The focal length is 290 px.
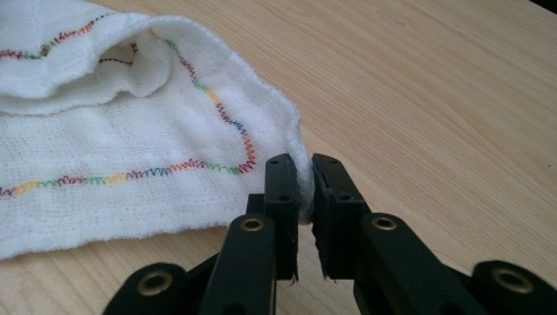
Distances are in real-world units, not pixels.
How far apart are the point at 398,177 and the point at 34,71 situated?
19.3 centimetres

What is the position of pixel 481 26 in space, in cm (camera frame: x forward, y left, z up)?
(27.5, -19.7, 12.7)

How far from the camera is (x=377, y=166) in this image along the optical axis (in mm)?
168

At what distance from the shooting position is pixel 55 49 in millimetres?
138

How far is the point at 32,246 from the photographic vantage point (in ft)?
0.321

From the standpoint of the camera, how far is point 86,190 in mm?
105

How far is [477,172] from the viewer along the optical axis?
0.179 meters

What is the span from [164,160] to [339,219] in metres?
0.083

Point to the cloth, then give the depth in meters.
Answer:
[302,183], 0.094 meters

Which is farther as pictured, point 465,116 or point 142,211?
point 465,116

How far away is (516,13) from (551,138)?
17.8 cm

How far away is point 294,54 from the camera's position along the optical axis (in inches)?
8.07

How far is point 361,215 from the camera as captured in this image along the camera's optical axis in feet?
0.240

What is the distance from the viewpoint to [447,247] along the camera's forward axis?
0.149m

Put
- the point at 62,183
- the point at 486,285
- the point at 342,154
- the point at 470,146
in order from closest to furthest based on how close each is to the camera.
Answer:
the point at 486,285 < the point at 62,183 < the point at 342,154 < the point at 470,146

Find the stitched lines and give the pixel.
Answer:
(196, 163)

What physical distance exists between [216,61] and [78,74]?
0.061m

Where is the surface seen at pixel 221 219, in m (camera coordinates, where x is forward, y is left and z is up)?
(0.109, 0.022, -0.024)

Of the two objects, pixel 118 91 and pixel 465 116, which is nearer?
pixel 118 91
